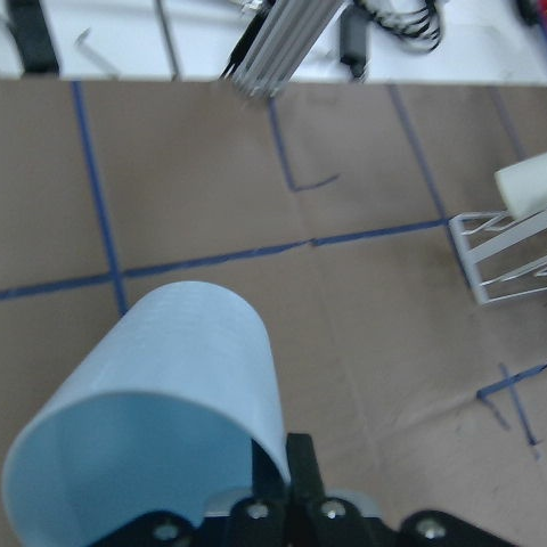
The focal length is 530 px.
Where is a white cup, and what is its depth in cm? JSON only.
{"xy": [149, 427], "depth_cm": 19.9}
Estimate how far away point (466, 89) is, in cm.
90.7
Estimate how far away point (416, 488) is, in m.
0.601
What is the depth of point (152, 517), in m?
0.107
